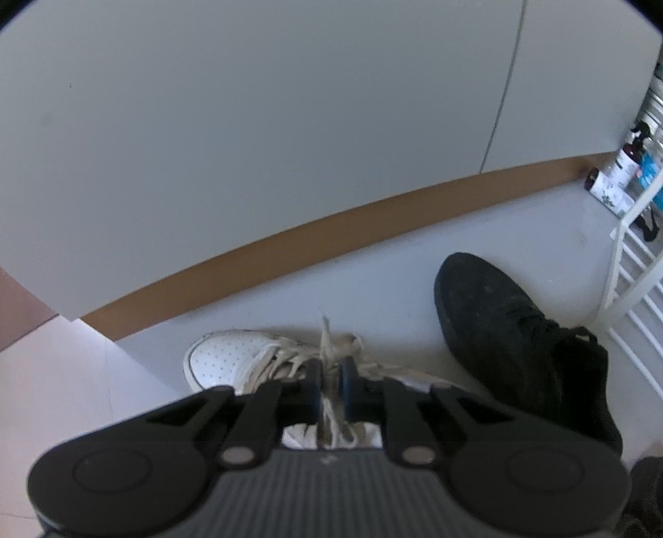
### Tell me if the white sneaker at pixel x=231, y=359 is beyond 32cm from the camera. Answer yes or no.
no

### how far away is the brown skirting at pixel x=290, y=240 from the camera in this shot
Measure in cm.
30.1cm

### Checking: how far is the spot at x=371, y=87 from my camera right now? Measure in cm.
19.2cm

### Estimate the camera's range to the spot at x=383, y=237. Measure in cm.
36.1cm

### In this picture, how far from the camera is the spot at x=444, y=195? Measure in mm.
334mm

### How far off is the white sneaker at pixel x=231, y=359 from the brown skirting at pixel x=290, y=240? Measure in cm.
12.8cm

